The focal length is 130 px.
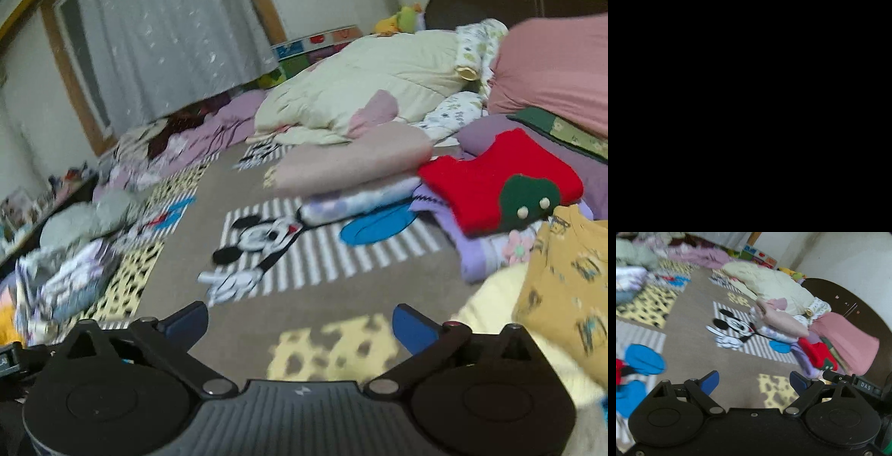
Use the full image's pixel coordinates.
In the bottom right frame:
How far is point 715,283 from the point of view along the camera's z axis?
0.771 metres

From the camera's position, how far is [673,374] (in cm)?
23.1

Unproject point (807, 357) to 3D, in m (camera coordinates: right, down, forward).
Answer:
(0.226, 0.061, 0.516)

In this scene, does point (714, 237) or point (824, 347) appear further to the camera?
point (714, 237)

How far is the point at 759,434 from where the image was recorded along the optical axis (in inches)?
1.77

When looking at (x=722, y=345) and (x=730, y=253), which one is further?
(x=730, y=253)

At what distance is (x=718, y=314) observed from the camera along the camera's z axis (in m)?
0.495

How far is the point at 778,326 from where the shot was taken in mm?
507

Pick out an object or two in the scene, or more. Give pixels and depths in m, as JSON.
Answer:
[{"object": "cartoon-mouse rug", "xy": [735, 328], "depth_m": 0.486}]

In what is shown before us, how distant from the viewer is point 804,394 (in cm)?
7.5

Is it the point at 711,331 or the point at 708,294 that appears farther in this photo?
the point at 708,294

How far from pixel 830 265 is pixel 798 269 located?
1.803 ft

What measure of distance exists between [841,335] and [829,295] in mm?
546

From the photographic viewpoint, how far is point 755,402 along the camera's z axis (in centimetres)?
29.2

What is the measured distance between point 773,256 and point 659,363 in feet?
6.070

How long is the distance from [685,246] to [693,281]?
2.353 feet

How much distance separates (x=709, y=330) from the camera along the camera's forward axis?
1.313 ft

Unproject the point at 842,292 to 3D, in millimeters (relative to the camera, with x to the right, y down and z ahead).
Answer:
(852, -490, 959)
